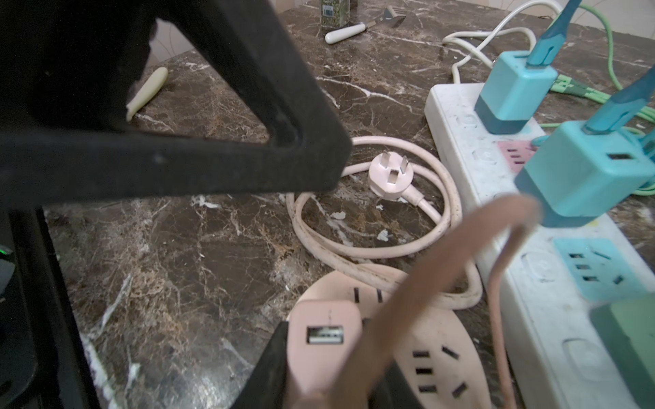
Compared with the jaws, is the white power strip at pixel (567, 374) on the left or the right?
right
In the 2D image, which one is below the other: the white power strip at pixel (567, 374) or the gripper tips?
the white power strip at pixel (567, 374)
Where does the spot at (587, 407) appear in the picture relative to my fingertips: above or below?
below
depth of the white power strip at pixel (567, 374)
~10.3cm
